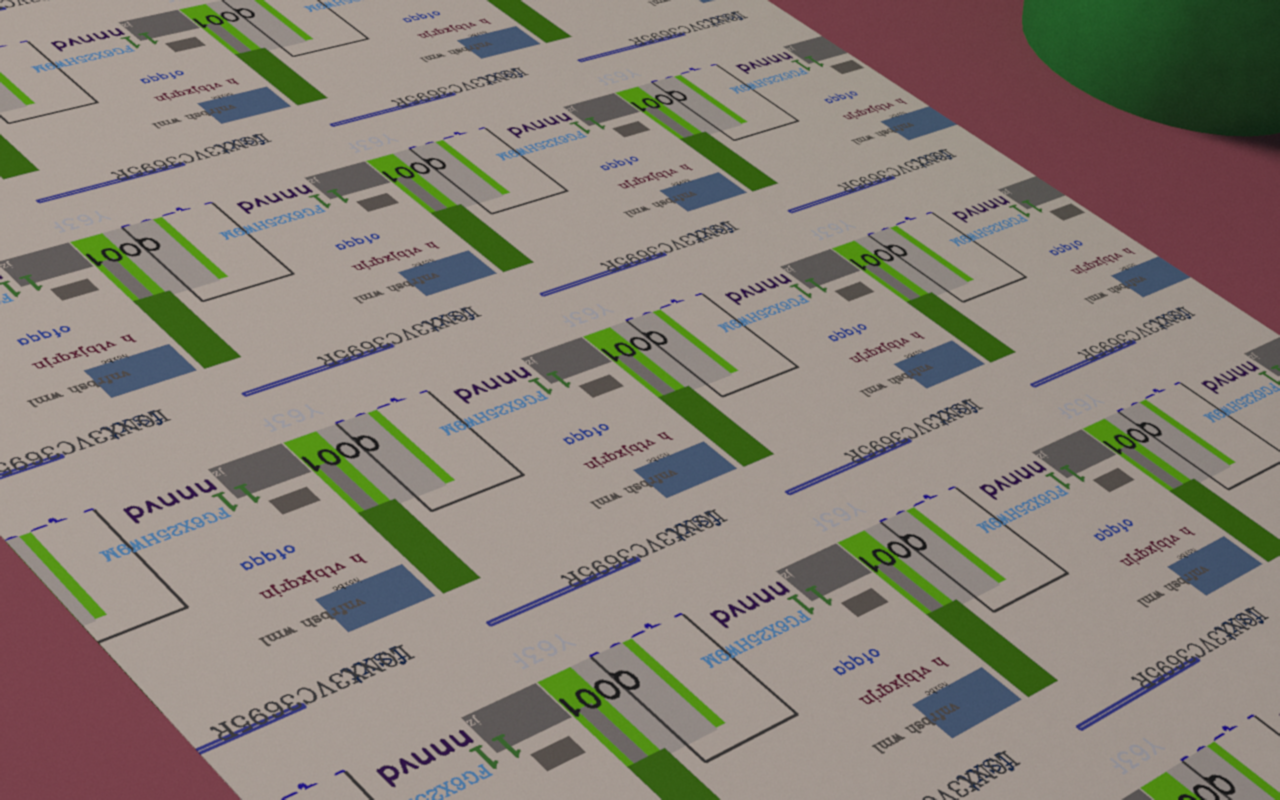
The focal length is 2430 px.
How far into the scene is the point at (x=340, y=443), counting from the camera? -> around 34.2 centimeters
How far into the scene is the point at (x=251, y=166), counting from the camera? -> around 39.7 centimeters
How far into the scene is the point at (x=339, y=739), counting from the camera? -> around 29.5 centimeters
How far into the scene is the point at (x=98, y=257), counting from the camera? -> around 36.8 centimeters
How far into the scene is the point at (x=279, y=65), counting from the camera? -> around 42.5 centimeters
How far into the scene is the point at (x=181, y=124), counting from the camera? -> around 40.3 centimeters
If I'm looking through this camera, how far away is the point at (x=1064, y=137)? -> around 45.8 centimeters
